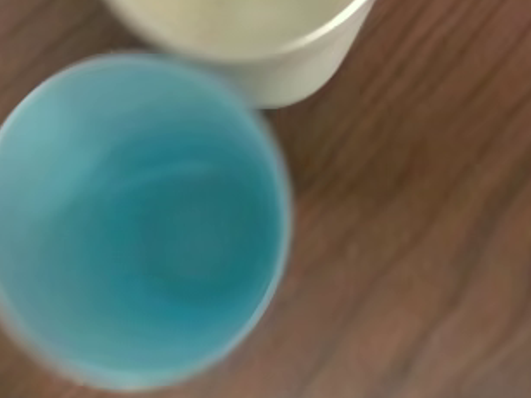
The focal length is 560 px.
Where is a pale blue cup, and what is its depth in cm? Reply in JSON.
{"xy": [130, 213], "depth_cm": 20.9}
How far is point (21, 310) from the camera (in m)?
0.133
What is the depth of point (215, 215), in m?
0.209
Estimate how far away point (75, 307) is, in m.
0.153
